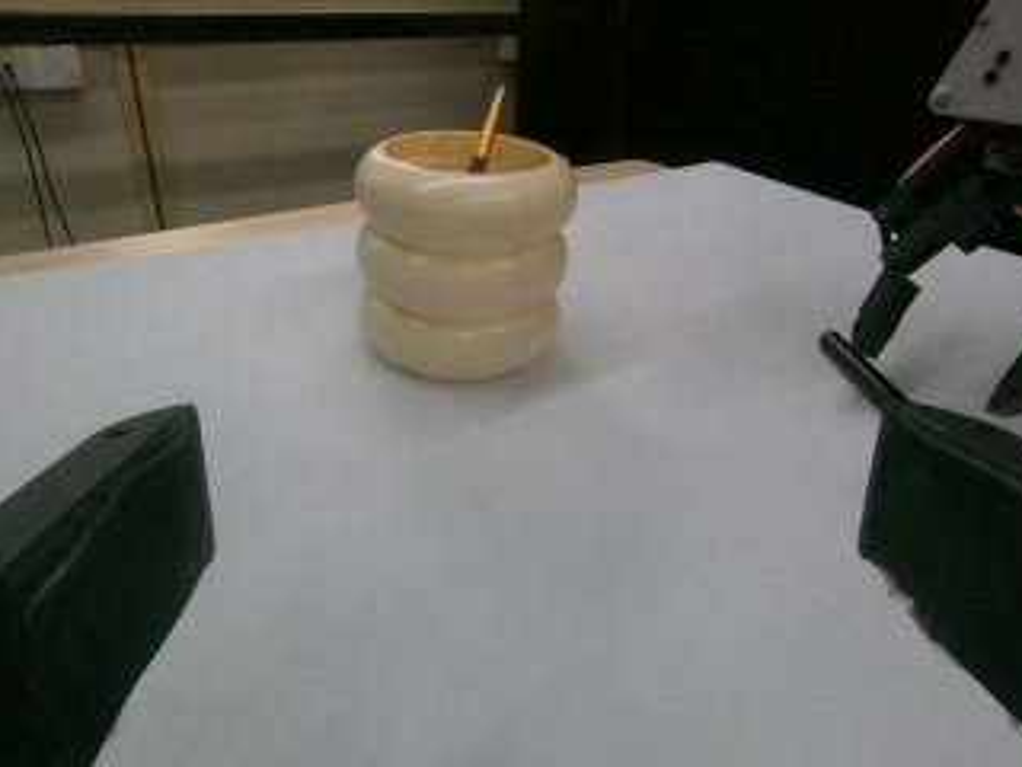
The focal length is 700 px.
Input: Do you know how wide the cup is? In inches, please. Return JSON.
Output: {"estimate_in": 3.8}
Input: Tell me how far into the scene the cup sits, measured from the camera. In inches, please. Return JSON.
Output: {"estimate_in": 11.7}
